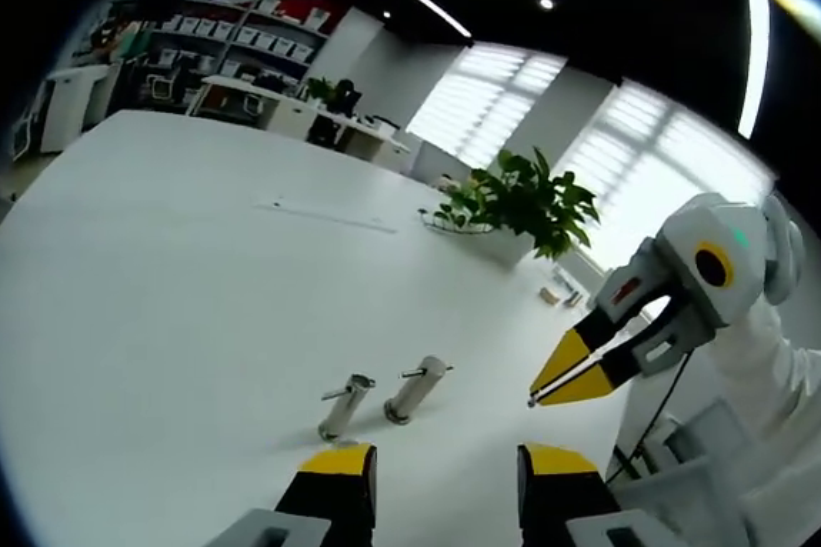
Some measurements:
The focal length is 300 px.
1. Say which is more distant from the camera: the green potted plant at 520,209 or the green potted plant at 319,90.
the green potted plant at 319,90
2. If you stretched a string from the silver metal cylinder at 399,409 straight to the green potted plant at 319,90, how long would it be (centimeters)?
333.8 centimetres
